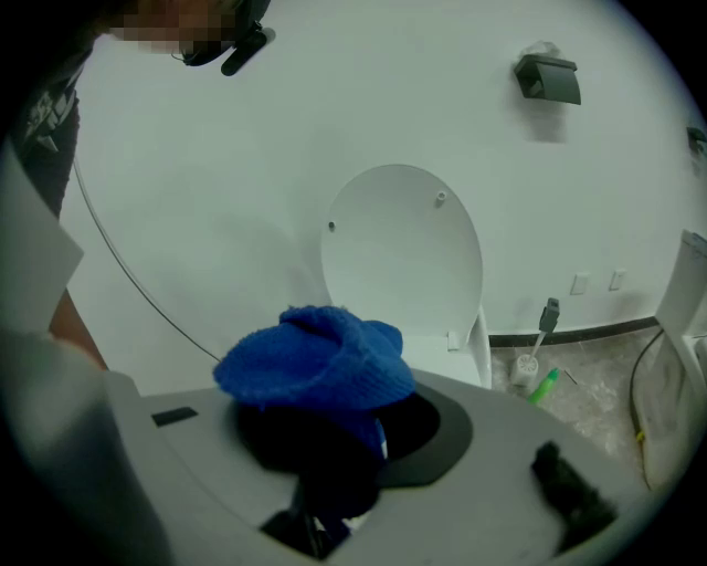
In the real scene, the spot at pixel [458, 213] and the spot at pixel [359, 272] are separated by 0.251 meters, point to point.
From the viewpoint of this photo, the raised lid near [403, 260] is 0.355 meters away.
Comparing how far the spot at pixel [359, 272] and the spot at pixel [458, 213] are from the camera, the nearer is the spot at pixel [458, 213].
